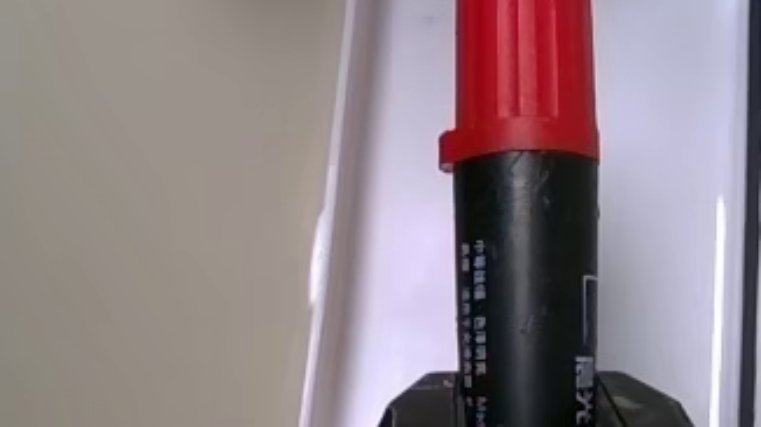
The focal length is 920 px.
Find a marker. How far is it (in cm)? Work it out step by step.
Pixel: (521, 148)
Opposite edges: (461, 363), (594, 361)
Span in the image = sqrt((594 - 461)^2 + (363 - 361)^2) = 133 px
Actual span ≈ 1.6 cm
Depth = focal length * actual span / span in the image = 920 * 1.6 / 133 = 11.1 cm
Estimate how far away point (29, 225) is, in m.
0.190
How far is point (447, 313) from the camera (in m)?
0.185
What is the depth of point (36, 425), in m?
0.184
